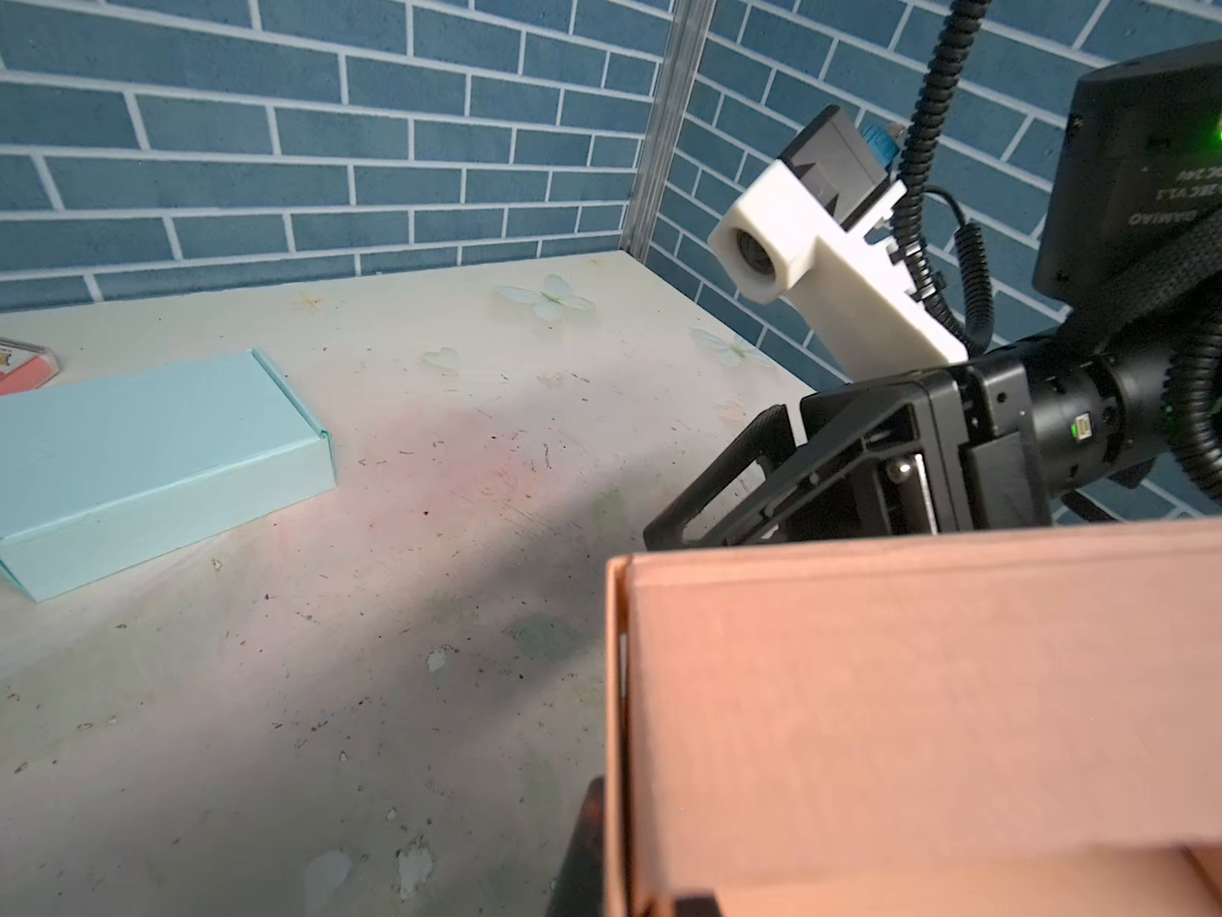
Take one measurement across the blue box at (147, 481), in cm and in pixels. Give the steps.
Real span ≈ 11.1 cm
Endpoints: (108, 378), (173, 549)
Apparent span = √((173 − 108)² + (549 − 378)²) = 183 px
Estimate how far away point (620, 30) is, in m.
0.619
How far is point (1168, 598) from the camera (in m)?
0.071
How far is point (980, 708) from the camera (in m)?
0.062
